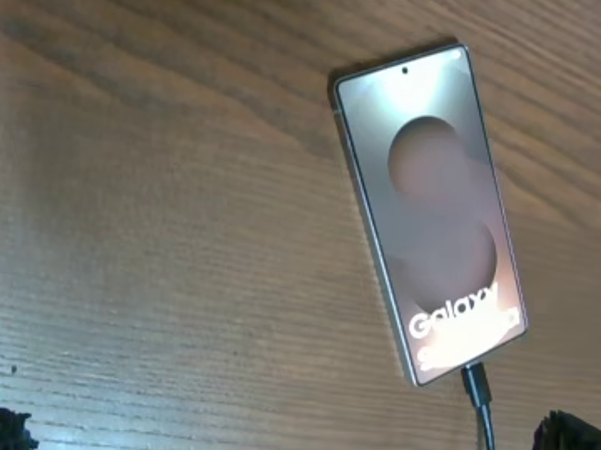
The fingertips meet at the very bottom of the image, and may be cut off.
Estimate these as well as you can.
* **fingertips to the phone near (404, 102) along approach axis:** 194 mm
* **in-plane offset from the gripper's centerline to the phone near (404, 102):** right by 58 mm; up by 22 mm
